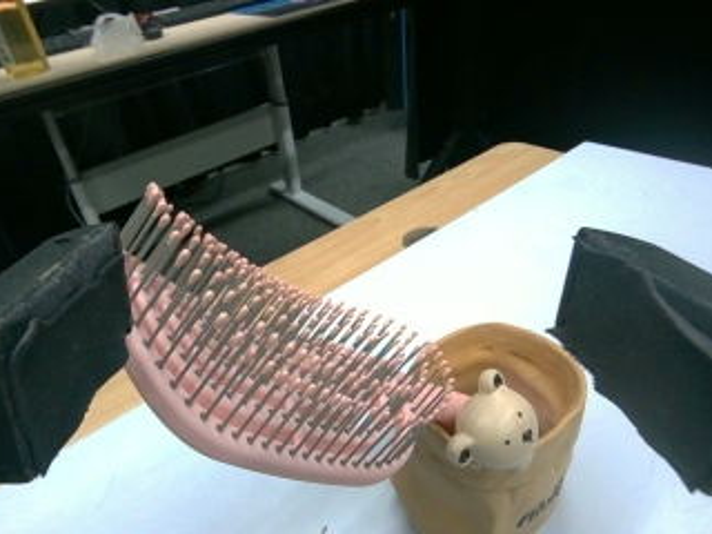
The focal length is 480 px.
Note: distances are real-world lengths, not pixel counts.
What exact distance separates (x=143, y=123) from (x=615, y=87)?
1425 mm

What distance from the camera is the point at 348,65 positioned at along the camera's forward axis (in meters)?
2.334

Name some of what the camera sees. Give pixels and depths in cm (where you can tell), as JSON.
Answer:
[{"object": "bear-shaped knob", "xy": [495, 428], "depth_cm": 16.6}, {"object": "hairbrush", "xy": [283, 368]}, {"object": "tan cup", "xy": [515, 490], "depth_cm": 19.2}]

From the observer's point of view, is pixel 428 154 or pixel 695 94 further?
pixel 428 154

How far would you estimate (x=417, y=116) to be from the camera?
1.441 m

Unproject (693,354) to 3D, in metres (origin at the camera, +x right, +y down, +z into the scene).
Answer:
(0.046, 0.012, 0.071)

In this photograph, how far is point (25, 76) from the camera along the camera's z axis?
90.8 cm

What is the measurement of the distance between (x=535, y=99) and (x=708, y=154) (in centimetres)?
45.0

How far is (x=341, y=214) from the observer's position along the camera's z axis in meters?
1.728

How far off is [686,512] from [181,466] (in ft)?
0.844

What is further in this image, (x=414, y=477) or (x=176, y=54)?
(x=176, y=54)

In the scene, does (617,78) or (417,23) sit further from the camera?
(417,23)

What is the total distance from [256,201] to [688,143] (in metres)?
1.403

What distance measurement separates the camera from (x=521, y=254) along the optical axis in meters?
0.417

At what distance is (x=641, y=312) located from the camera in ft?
0.264

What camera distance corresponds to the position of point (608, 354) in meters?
0.089

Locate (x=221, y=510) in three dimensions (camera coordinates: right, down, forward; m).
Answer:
(-0.072, 0.129, 0.249)

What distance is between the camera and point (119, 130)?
1.539 metres
